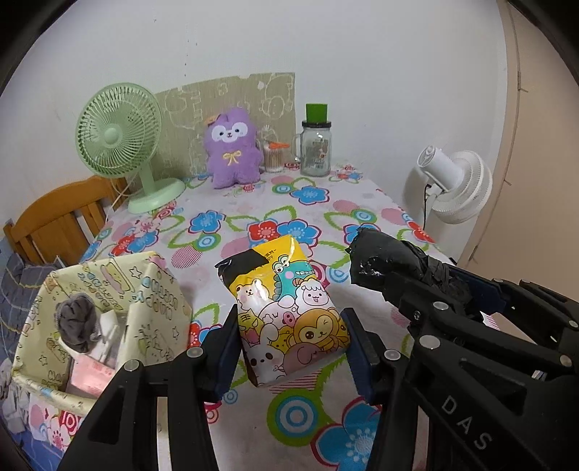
Q1. For this image, determine the depth of the gift-wrap box at (156, 308).
A1. 156 millimeters

Q2. Distance of the spot at (165, 95) from the lens?
A2. 429 millimeters

Q3. For this photo, is the flowered worktop at (362, 217) or the spot at (308, 411) closer to the camera?
A3. The spot at (308, 411)

Q4. What is the depth separation between the spot at (317, 329) and the spot at (182, 123), the farther of the two?
A4. 398 millimeters

Q5. Can you tell me whether the yellow cartoon-animal tissue pack at (290, 319) or the spot at (462, 253) is closer to the camera?
A5. The yellow cartoon-animal tissue pack at (290, 319)

Q6. Next, the distance between the gift-wrap box at (156, 308) and the flowered worktop at (362, 217).
A6. 353 millimeters

